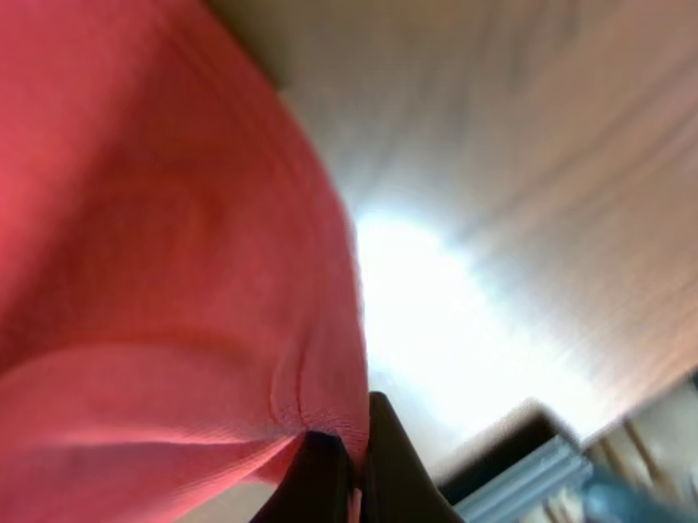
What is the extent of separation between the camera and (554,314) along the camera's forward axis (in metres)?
0.286

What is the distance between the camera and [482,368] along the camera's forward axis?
0.298 meters

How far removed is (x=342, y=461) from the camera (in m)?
0.070

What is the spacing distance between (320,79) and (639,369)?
0.965 feet

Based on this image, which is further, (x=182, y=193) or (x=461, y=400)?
(x=461, y=400)

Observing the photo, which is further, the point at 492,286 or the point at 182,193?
the point at 492,286

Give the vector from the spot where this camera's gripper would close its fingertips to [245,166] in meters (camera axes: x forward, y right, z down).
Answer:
(0.103, -0.044, -0.074)

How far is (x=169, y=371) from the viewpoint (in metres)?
0.212

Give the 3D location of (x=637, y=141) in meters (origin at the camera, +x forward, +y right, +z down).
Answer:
(0.235, 0.146, -0.061)

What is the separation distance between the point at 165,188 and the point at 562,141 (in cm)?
18.5

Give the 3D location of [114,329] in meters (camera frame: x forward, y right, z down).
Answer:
(0.210, -0.104, 0.030)

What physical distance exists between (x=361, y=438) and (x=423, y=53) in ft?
0.556

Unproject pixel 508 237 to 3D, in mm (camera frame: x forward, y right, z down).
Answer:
(251, 85, -13)

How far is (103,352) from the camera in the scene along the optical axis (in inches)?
8.30

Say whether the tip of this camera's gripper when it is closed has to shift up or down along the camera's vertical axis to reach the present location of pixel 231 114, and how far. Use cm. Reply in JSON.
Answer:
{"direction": "up", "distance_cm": 9.4}

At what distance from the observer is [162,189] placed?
0.196m

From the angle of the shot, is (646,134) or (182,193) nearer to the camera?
(182,193)

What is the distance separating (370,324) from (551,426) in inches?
7.02

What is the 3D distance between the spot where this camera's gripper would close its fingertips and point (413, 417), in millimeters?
229

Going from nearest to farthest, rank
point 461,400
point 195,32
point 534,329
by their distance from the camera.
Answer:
1. point 195,32
2. point 534,329
3. point 461,400

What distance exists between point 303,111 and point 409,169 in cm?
5.6

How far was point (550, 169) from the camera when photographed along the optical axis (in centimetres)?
23.4

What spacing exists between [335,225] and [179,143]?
3.02 inches

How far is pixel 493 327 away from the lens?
0.925 ft

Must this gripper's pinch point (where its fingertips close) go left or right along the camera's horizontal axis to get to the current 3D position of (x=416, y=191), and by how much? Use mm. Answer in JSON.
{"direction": "right", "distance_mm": 32}

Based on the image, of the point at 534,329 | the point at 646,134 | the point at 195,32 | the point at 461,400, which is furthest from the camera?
the point at 461,400

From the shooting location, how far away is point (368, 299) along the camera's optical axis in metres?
0.255
